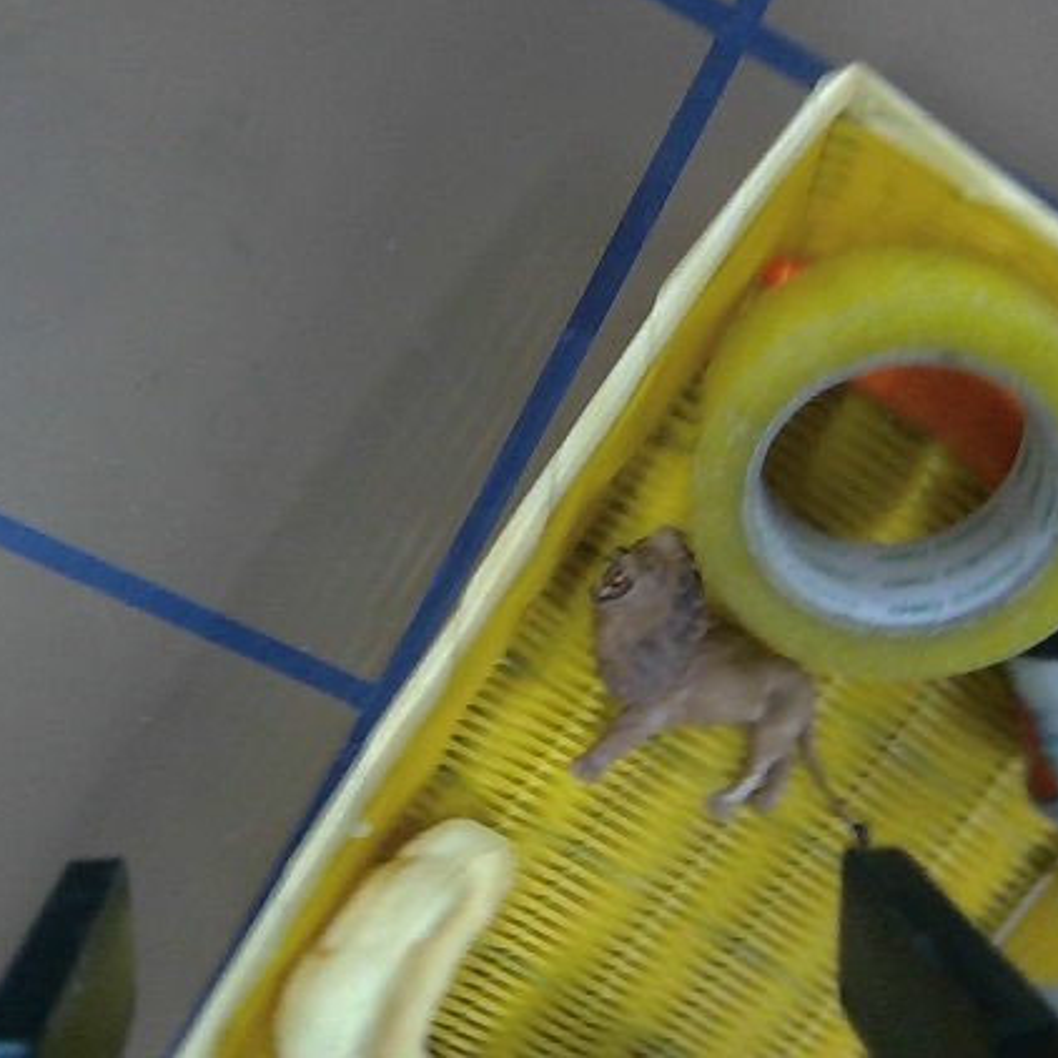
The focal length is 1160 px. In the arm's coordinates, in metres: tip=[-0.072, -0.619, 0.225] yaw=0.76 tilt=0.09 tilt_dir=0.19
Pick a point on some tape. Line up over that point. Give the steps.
Tape: pixel (956, 600)
Going straight down, the gripper lands at: (381, 539)
Gap right in the image ≈ 0.154 m
Gap up in the image ≈ -0.008 m
Image right, in the arm's axes = (cos(yaw), sin(yaw)) = (cos(0.76), sin(0.76)) = (0.725, 0.689)
Image up, in the arm's axes = (-sin(yaw), cos(yaw)) = (-0.689, 0.725)
Move = gap right × image right + gap up × image up = 0.154 × (0.725, 0.689) + (-0.008) × (-0.689, 0.725) = (0.117, 0.100) m
Target = tip + move = (-0.072, -0.619) + (0.117, 0.100) = (0.045, -0.519) m
Distance to move = √(0.117² + 0.100²) = 0.154 m
Lined up before moving (within 0.02 m)? 0.154 ≥ 0.02, so no
